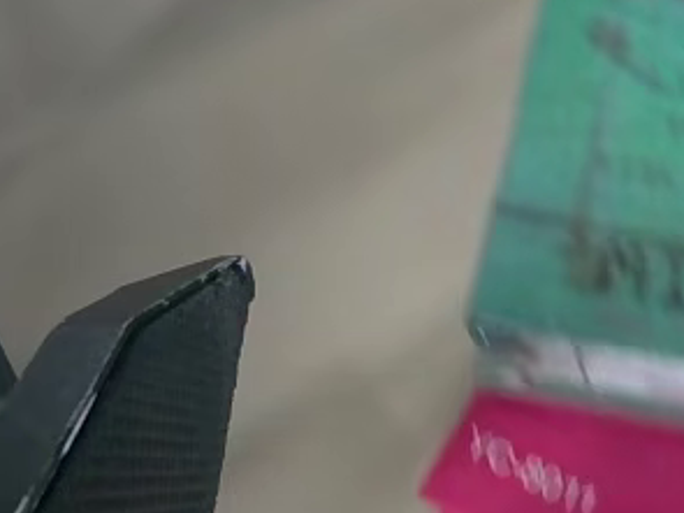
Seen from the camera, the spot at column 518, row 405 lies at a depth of 20.1 cm.
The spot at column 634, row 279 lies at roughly 16.7 cm from the camera.
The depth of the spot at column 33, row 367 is 7.5 cm.
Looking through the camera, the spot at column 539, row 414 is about 19.8 cm away.
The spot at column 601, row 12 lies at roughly 19.8 cm from the camera.
